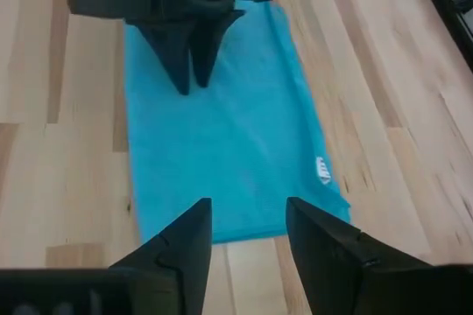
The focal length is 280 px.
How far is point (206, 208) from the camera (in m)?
0.093
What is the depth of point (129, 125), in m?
0.254
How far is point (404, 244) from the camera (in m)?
0.283
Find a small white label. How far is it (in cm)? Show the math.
Position in the image: (322, 169)
Endpoints: (316, 157), (328, 182)
Span in pixels = sqrt((328 - 316)**2 + (182 - 157)**2) = 28 px
True span ~ 2.8 cm
Depth = focal length * true span / span in pixels = 280 * 2.8 / 28 = 28.0 cm
